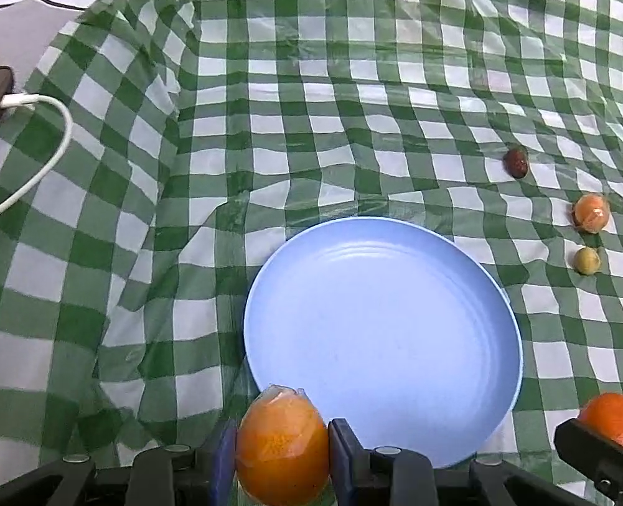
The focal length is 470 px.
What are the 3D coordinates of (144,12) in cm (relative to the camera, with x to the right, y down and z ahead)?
(-16.4, -25.2, 40.7)

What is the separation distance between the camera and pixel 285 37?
539mm

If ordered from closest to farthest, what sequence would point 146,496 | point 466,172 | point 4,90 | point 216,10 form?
point 146,496 < point 4,90 < point 466,172 < point 216,10

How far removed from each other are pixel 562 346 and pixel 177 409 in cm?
30.6

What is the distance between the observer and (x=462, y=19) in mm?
539

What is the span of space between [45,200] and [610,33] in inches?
30.27

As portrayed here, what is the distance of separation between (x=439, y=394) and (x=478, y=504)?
233 millimetres

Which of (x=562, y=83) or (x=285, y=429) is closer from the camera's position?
(x=285, y=429)

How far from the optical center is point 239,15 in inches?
20.60

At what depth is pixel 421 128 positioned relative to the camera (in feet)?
1.612

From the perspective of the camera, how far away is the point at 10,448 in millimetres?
154

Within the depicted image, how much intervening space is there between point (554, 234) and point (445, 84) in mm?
248

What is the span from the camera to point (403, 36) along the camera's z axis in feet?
1.792

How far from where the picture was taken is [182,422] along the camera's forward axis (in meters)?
0.272

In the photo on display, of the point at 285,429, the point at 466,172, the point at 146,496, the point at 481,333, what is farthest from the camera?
the point at 466,172

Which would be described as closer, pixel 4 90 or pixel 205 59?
pixel 4 90

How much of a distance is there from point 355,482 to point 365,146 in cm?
39.8

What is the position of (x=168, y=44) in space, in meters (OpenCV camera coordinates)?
(-0.155, -0.240, 0.468)

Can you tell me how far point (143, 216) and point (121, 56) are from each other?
15.9cm

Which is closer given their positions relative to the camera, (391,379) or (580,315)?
(391,379)

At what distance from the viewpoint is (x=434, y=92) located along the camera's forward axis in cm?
53.1

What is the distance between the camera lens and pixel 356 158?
443mm

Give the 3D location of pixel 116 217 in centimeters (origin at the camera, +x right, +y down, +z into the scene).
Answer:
(-13.2, -2.7, 29.7)
